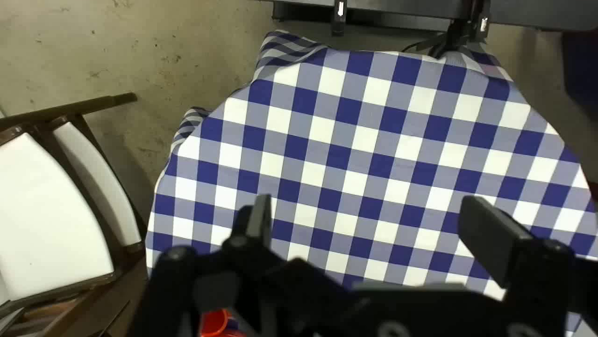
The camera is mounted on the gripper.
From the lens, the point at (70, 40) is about 1.54 metres away.
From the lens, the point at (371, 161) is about 0.64 metres away.
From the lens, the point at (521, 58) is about 1.46 metres away.
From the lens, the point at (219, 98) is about 1.57 metres away.
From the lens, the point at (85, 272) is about 1.13 metres away.
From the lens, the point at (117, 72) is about 1.57 metres away.
